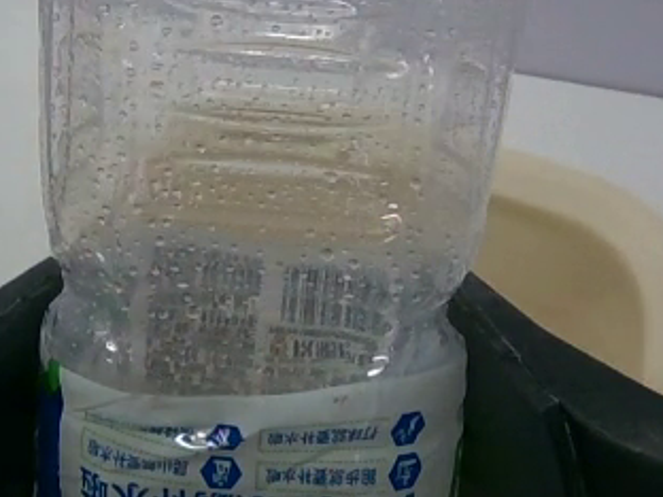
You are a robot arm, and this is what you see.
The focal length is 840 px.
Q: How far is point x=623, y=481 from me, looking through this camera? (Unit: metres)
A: 0.06
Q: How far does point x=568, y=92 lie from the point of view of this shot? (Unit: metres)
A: 0.67
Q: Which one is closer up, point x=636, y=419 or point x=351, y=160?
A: point x=636, y=419
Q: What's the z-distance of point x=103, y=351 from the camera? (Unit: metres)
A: 0.11
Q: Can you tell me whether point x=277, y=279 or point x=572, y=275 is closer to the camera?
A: point x=277, y=279
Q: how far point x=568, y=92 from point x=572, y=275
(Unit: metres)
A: 0.40
